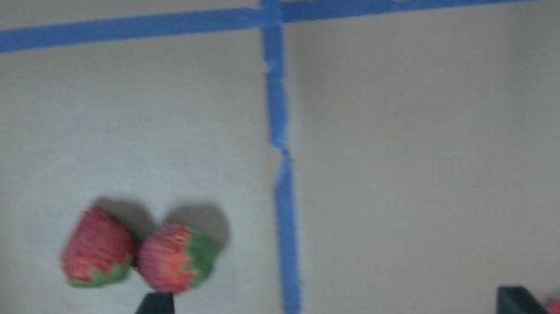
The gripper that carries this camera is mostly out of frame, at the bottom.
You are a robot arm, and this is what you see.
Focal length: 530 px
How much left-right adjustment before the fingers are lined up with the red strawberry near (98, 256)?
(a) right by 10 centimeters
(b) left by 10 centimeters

b

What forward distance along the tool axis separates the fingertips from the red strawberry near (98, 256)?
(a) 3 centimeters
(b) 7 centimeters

b

